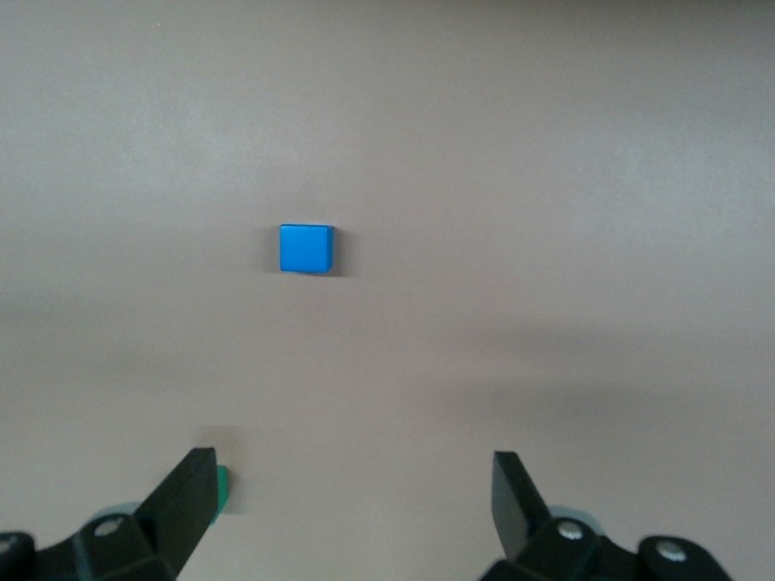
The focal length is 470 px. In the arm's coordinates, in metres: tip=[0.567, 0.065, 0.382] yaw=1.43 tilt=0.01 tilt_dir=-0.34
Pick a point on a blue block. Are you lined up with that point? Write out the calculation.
Blue block: pixel (305, 242)
Spot straight below the gripper: (378, 301)
Error right in the image: about -0.071 m
Error up in the image: about 0.070 m
Image right, in the arm's axes = (cos(yaw), sin(yaw)) = (cos(1.43), sin(1.43)) = (0.140, 0.990)
Image up, in the arm's axes = (-sin(yaw), cos(yaw)) = (-0.990, 0.140)
Move = error right * image right + error up * image up = -0.071 * (0.140, 0.990) + 0.070 * (-0.990, 0.140) = (-0.079, -0.060) m
Goal = tip + move = (0.567, 0.065) + (-0.079, -0.060) = (0.488, 0.005) m
Length of the move = sqrt((-0.079)^2 + (-0.060)^2) = 0.099 m
Lined up (within 0.02 m)? 0.099 >= 0.02, so no
